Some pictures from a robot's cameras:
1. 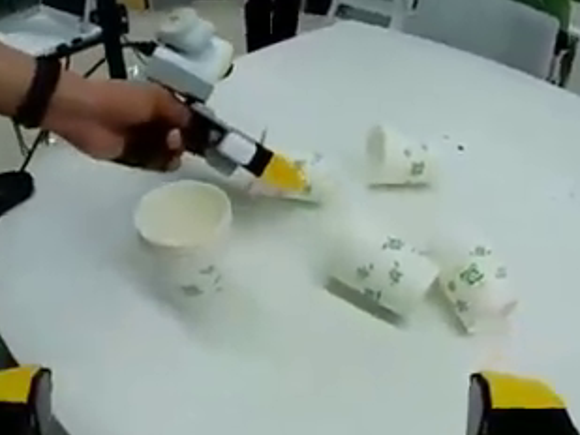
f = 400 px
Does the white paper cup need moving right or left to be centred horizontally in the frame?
right
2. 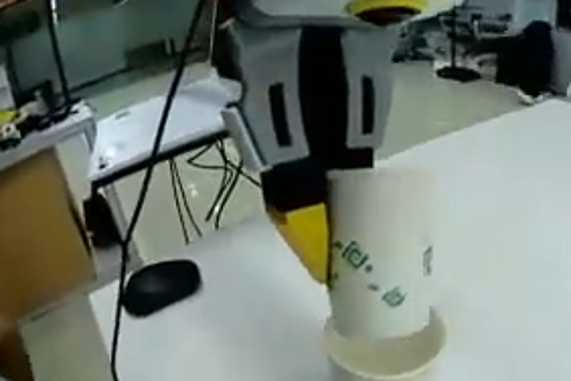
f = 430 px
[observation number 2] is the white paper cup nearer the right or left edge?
right
